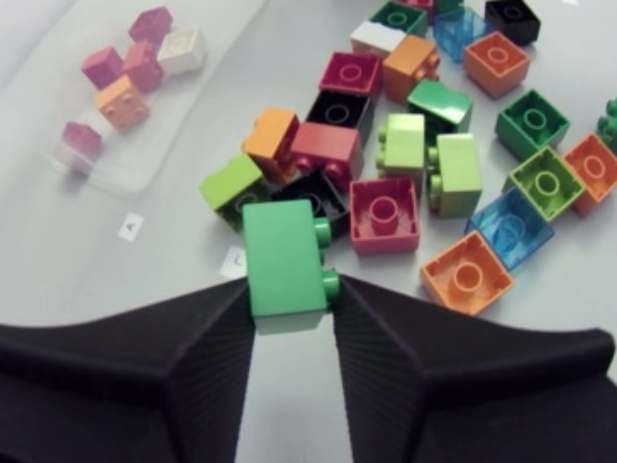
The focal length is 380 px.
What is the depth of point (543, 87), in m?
0.210
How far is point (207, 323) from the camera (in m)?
0.061
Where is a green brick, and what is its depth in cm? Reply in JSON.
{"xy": [287, 255], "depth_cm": 10.2}
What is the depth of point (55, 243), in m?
0.250
